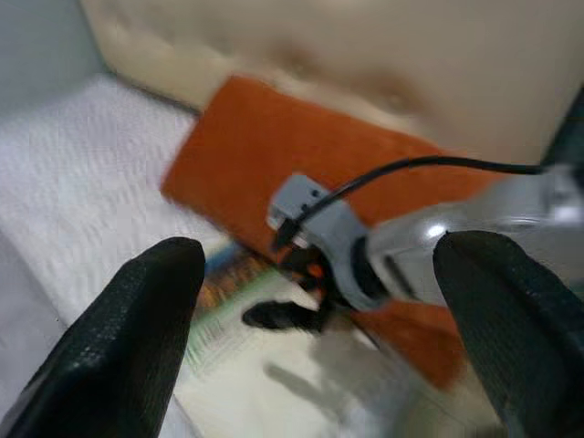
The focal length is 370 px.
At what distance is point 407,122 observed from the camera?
1.607 ft

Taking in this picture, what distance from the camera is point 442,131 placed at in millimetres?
463

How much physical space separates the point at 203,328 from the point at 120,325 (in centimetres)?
40.9

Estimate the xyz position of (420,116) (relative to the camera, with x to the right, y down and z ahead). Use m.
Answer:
(0.163, -0.132, 0.474)

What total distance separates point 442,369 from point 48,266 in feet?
1.783

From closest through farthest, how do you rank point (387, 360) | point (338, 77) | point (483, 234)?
point (483, 234) → point (387, 360) → point (338, 77)

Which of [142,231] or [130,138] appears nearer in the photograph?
[142,231]

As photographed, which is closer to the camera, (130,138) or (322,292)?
(322,292)

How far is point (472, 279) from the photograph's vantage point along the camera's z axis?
0.273 ft

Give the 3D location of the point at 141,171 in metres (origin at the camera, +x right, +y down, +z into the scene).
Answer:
(-0.290, -0.090, 0.695)

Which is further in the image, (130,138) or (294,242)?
(130,138)

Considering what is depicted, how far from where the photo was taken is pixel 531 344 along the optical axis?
0.206 feet

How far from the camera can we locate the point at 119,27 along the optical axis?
0.810 m

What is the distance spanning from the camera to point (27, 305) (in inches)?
18.29

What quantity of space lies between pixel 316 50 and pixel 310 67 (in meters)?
0.028

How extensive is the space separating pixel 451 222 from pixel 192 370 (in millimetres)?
326

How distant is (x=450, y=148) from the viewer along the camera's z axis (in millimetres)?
465

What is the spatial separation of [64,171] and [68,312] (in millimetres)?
349

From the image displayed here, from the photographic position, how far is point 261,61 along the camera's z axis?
604 mm

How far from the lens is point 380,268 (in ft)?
0.852

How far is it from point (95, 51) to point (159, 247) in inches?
42.77

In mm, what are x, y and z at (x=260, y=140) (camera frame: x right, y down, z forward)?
(-48, -110, 515)

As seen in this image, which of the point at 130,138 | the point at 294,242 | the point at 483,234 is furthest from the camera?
the point at 130,138
